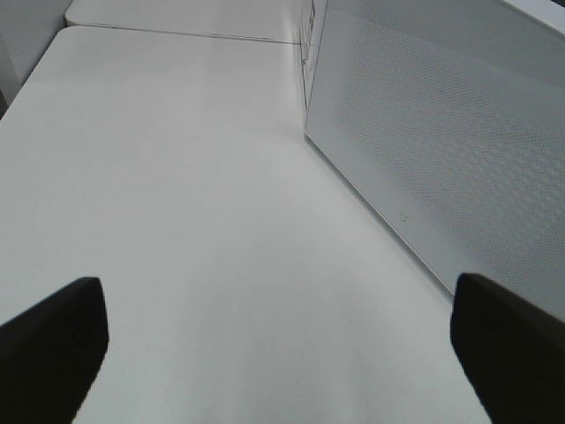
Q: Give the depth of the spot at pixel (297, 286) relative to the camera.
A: Roughly 414 mm from the viewpoint.
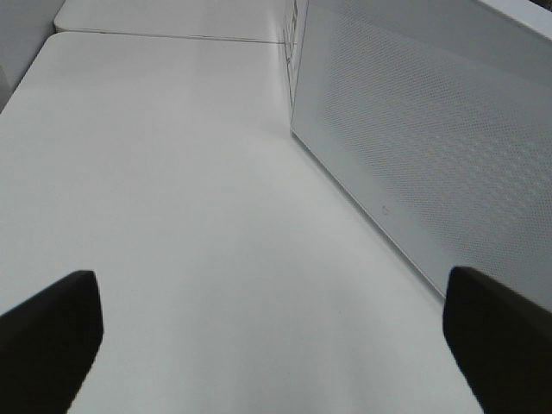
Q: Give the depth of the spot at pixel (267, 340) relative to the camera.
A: Roughly 347 mm from the viewpoint.
